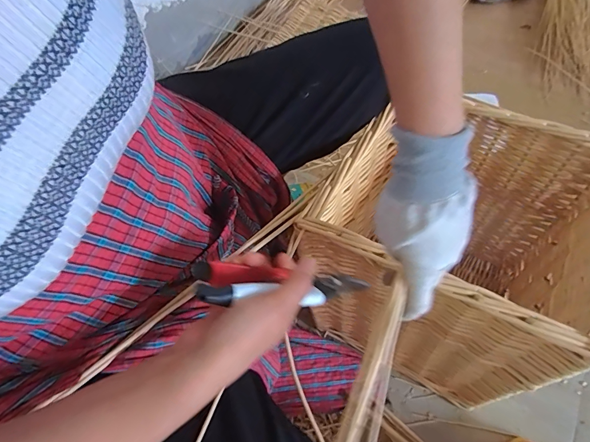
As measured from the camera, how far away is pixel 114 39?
0.22 meters

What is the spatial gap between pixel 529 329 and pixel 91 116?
0.40 metres

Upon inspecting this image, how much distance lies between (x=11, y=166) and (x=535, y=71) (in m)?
1.31

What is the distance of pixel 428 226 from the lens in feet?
0.93

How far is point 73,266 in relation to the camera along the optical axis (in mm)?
294

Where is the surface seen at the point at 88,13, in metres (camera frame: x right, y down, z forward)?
(-0.110, -0.110, 0.203)

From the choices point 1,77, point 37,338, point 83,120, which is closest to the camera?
point 1,77

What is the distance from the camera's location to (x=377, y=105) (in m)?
0.50

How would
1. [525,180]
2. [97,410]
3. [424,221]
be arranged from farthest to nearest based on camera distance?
[525,180], [424,221], [97,410]

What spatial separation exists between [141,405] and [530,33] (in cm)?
149.2

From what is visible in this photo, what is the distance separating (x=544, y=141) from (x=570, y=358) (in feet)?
0.97

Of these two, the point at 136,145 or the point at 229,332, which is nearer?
the point at 229,332

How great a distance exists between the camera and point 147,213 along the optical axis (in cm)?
34.6

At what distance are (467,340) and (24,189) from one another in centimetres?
45.3

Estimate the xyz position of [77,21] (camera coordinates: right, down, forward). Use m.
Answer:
(-0.113, -0.104, 0.198)

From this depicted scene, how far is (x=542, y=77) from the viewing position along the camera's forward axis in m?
1.08

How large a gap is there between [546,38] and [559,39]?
44 millimetres

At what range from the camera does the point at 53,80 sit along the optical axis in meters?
0.20

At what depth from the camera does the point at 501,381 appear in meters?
0.47

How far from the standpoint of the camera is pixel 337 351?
67.6cm

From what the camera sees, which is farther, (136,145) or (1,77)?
(136,145)

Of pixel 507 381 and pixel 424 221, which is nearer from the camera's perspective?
pixel 424 221

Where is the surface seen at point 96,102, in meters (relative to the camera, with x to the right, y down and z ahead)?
(-0.114, -0.069, 0.220)
